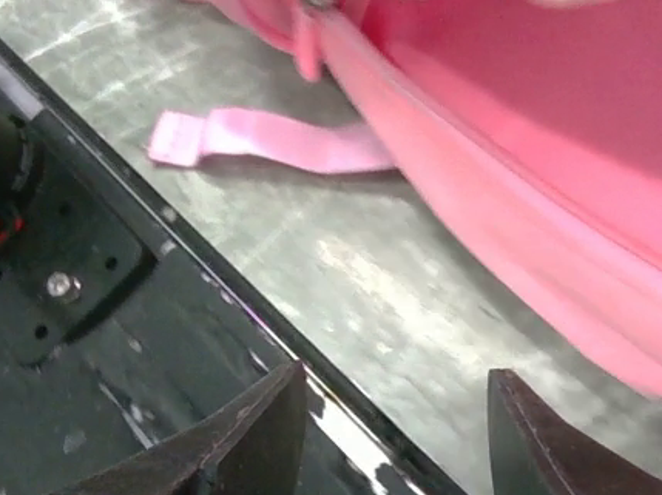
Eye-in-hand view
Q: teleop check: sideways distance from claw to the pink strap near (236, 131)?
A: 76mm to the left.
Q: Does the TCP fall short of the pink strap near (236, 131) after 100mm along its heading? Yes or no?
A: Yes.
